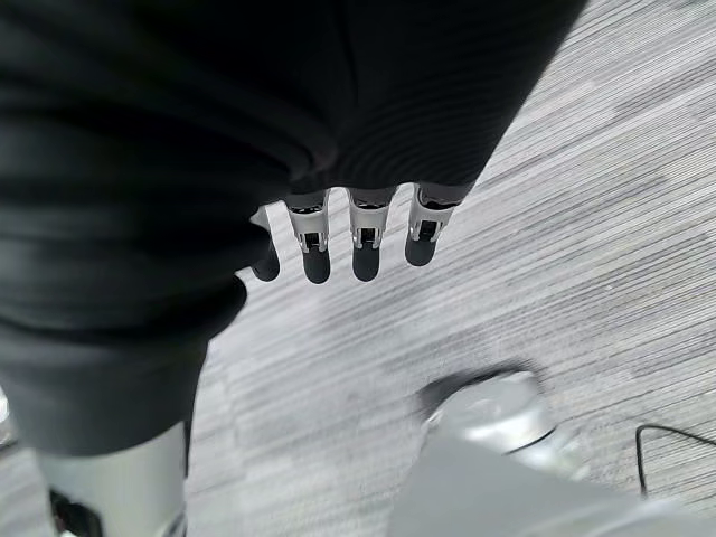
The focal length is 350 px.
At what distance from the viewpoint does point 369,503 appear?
637 millimetres

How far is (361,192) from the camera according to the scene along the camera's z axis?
0.376 ft

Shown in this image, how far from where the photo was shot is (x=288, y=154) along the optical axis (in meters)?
0.066

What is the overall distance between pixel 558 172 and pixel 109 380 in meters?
0.646

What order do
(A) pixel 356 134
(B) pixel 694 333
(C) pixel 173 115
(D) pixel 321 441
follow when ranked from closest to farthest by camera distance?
1. (C) pixel 173 115
2. (A) pixel 356 134
3. (B) pixel 694 333
4. (D) pixel 321 441

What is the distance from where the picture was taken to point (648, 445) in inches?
19.21

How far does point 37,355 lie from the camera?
54mm

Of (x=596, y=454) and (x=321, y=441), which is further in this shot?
(x=321, y=441)

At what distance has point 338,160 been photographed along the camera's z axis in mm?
84

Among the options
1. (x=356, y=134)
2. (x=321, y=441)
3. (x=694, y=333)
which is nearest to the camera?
(x=356, y=134)

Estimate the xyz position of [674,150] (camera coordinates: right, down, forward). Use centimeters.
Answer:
(47.7, -19.4, 50.0)

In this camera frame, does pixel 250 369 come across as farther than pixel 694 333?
Yes

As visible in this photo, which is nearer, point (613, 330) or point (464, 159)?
point (464, 159)

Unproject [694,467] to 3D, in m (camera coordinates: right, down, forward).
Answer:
(0.476, 0.244, 0.466)

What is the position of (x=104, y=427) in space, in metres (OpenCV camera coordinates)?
(-0.041, 0.025, 0.061)

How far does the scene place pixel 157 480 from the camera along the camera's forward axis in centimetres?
7.1

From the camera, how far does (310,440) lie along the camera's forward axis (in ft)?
2.269

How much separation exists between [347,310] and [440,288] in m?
0.176

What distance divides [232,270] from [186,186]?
2.0 cm

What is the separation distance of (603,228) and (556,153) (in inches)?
5.31

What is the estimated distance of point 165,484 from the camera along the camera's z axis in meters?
0.075

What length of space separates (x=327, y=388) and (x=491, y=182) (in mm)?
469

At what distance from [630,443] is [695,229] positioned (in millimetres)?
311
